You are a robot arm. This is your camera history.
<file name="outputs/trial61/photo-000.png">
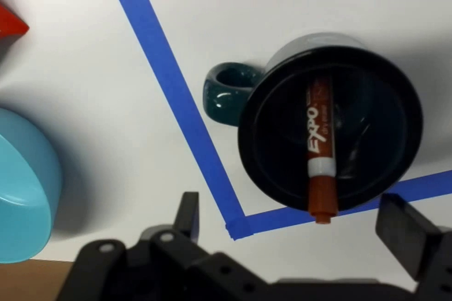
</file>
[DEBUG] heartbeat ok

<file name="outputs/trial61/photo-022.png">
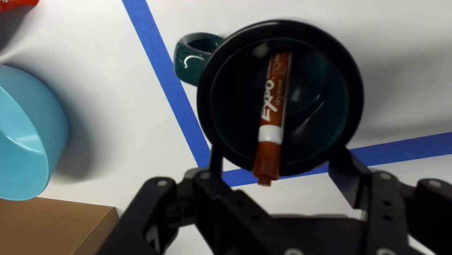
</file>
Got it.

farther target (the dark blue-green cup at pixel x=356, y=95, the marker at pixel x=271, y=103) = the marker
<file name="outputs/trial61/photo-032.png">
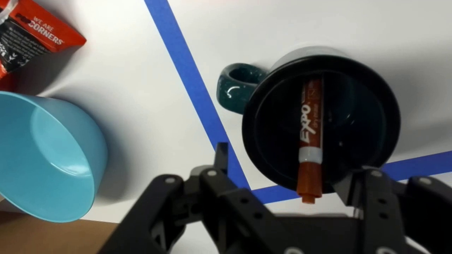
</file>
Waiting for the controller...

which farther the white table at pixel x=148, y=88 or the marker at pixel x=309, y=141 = the white table
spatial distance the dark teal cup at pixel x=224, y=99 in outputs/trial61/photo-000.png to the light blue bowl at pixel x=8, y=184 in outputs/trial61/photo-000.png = 0.305 m
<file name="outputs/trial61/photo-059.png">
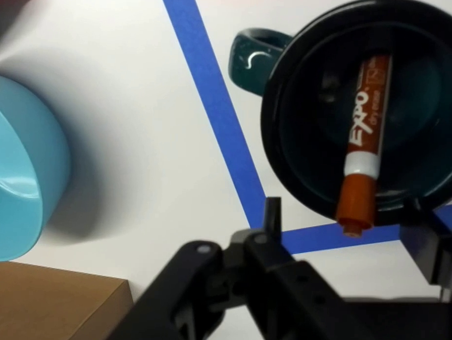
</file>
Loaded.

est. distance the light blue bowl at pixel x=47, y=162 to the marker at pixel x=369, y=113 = 0.242 m
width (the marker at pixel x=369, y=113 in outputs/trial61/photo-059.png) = 0.016 m
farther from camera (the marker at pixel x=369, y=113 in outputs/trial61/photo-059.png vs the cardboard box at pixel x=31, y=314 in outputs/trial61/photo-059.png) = the cardboard box
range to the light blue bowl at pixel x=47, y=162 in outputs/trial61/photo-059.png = 0.276 m
